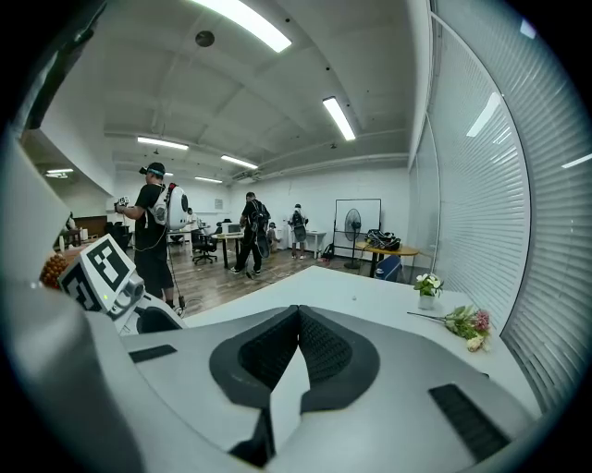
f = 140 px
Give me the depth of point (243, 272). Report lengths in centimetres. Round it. 286 centimetres
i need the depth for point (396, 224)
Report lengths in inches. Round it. 124 inches
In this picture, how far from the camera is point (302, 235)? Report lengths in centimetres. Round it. 382 centimetres
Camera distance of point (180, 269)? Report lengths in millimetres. 2629 millimetres
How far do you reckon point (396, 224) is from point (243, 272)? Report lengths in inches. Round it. 151 inches
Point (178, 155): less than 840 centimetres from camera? yes
